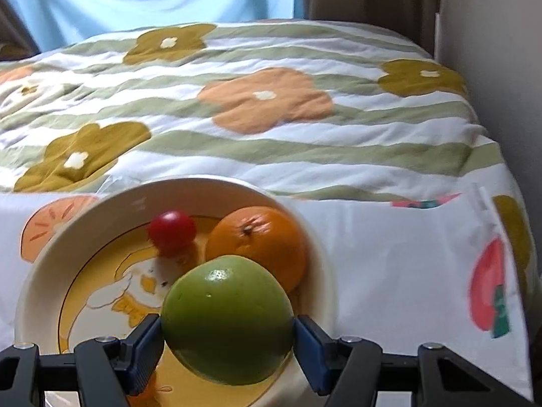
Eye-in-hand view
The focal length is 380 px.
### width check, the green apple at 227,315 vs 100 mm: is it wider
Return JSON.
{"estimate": false}

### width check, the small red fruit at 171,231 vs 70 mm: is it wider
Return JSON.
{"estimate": false}

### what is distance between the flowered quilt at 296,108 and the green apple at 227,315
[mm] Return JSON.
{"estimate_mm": 678}

